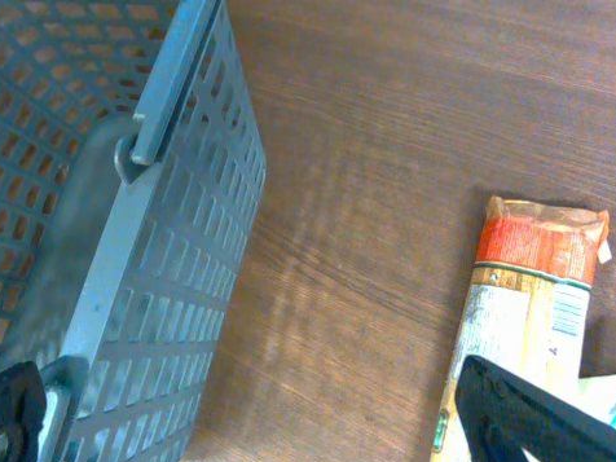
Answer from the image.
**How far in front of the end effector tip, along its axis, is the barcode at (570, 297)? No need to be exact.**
203 millimeters

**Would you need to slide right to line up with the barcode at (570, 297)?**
yes

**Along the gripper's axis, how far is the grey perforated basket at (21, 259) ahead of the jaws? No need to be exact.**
315 millimeters

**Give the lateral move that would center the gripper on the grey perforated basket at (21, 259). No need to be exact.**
left: 247 millimeters

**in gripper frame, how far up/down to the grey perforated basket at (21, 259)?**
down: 147 millimeters

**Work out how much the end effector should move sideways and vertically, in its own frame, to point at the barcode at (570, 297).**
right: 250 millimeters, down: 117 millimeters

